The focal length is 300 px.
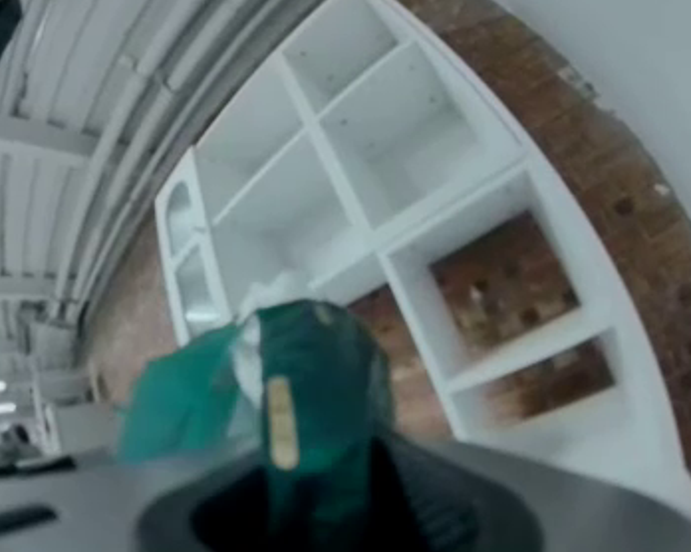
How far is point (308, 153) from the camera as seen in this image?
679mm

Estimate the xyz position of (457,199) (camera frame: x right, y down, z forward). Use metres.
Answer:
(0.171, -0.117, 0.436)

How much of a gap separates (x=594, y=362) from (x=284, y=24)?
1712 mm

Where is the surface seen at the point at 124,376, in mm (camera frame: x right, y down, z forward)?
(-1791, 808, 2023)

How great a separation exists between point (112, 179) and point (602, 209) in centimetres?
234.6

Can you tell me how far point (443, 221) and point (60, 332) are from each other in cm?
420.1

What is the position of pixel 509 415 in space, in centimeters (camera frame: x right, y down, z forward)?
(39.4, 33.4, 63.1)

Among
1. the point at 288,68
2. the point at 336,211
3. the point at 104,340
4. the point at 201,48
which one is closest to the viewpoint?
the point at 288,68

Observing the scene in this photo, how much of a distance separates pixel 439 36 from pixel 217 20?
2.971ft

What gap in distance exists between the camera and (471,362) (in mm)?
685

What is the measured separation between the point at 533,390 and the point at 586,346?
0.16 meters

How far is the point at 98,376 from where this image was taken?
97.15 inches

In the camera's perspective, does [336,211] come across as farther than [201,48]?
No

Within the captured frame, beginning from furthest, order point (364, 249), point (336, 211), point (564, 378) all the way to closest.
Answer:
1. point (336, 211)
2. point (564, 378)
3. point (364, 249)

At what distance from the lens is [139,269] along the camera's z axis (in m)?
1.85

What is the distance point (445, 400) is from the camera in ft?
1.40

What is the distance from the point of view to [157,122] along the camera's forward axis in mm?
1280

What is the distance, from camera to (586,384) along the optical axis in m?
0.54

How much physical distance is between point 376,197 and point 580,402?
2.004 ft

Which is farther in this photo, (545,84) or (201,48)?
(201,48)

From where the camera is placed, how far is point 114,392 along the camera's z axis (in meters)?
2.18

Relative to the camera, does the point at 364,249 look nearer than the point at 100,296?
Yes

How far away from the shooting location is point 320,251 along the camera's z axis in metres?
0.88
